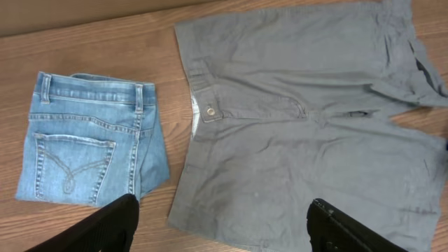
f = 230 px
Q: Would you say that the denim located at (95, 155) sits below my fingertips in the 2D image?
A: no
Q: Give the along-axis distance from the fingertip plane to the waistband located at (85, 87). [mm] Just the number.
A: 323
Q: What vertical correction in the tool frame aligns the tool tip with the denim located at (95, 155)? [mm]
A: down by 159
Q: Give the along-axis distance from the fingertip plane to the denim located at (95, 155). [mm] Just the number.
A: 280
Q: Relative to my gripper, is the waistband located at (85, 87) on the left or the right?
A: left
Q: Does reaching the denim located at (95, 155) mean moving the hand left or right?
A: left
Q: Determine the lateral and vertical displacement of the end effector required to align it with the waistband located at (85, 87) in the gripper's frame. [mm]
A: left by 251 / down by 42
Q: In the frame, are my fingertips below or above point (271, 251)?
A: above
